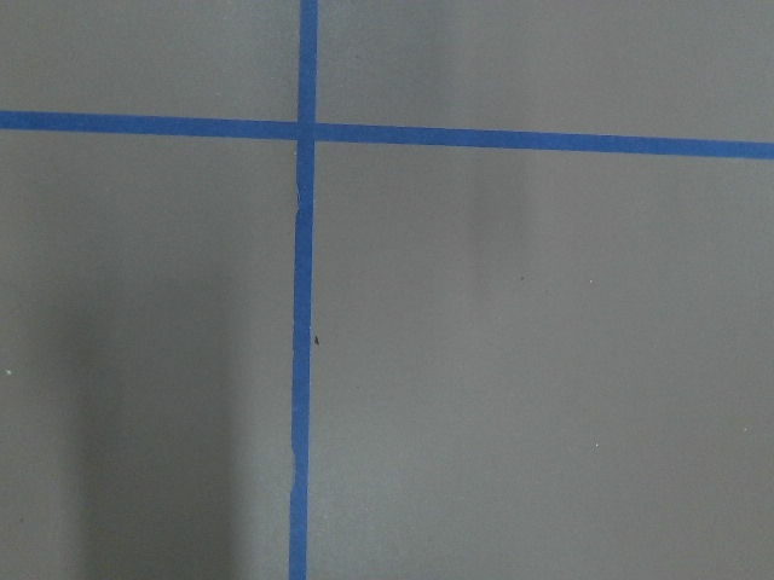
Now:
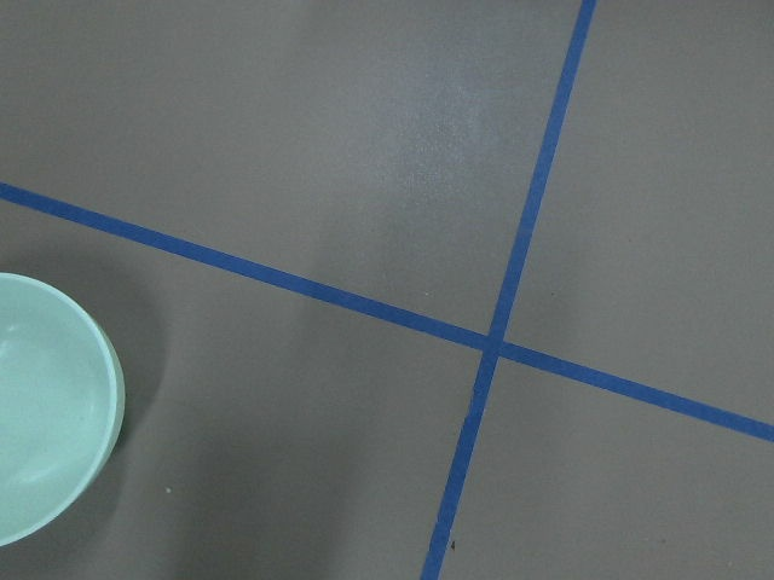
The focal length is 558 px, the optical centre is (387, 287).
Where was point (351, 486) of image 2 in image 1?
[197, 314]
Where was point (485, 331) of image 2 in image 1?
[294, 118]
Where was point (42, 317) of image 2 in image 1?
out of view
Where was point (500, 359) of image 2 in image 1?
[317, 143]
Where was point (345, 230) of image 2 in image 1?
[104, 45]
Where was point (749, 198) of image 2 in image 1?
out of view
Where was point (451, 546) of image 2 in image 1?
[315, 342]
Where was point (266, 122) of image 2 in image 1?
out of view
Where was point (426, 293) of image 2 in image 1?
[217, 93]
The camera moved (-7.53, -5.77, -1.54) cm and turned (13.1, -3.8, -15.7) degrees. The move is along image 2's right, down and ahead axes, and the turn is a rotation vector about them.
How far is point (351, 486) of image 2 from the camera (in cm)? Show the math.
In image 1: (197, 314)
Lens distortion: small
Corrected for the turn = (197, 314) rotated by (-13.1, 3.8, 15.7) degrees = (215, 393)
Parallax in x = 215 − 351 = -136 px
Pixels from centre = 215 − 387 = -172 px
Depth = (focal length × move right − pixels from centre × move ahead) ÷ parallax = (558 × (-7.53) − (-172) × (-1.54)) ÷ (-136) = (-4201.74 − 264.88) ÷ (-136) = -4466.62 ÷ (-136) = 32.8 cm
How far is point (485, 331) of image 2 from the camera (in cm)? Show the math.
In image 1: (294, 118)
Lens distortion: small
Corrected for the turn = (294, 118) rotated by (-13.1, 3.8, 15.7) degrees = (364, 237)
Parallax in x = 364 − 485 = -121 px
Pixels from centre = 364 − 387 = -23 px
Depth = (focal length × move right − pixels from centre × move ahead) ÷ parallax = (558 × (-7.53) − (-23) × (-1.54)) ÷ (-121) = (-4201.74 − 35.42) ÷ (-121) = -4237.16 ÷ (-121) = 35.0 cm
